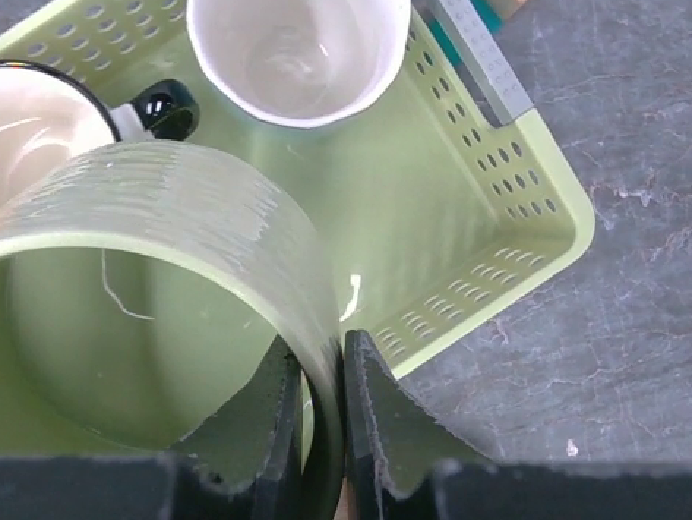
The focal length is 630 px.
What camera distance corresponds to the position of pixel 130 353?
17.6 centimetres

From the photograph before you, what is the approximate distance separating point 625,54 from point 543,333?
0.162 meters

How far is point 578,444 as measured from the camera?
1.194 feet

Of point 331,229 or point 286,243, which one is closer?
point 286,243

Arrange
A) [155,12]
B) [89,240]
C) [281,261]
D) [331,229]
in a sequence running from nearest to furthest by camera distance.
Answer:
[89,240]
[281,261]
[155,12]
[331,229]

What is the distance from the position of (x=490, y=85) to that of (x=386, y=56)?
5.3 centimetres

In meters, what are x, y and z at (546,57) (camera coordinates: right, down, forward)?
(0.111, -0.112, 0.353)

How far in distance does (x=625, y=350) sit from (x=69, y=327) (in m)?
0.307

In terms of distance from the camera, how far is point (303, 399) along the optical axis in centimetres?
10.8

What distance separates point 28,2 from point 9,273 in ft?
0.786

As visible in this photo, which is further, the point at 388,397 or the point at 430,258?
the point at 430,258

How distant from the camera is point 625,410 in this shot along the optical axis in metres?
0.365

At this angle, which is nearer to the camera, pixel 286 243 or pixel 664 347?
pixel 286 243

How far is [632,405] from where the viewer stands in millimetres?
365

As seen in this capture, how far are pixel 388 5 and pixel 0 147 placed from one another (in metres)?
0.164

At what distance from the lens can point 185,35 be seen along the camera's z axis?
33.4cm

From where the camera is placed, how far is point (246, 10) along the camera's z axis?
23.9 centimetres

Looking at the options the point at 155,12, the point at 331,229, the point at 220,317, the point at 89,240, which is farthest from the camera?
the point at 331,229

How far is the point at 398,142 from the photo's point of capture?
34.5 cm

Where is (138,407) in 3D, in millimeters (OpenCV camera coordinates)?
(-58, 42, 176)

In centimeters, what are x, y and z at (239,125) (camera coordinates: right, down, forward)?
(-5.7, -7.2, 33.8)

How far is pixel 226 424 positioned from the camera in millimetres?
88
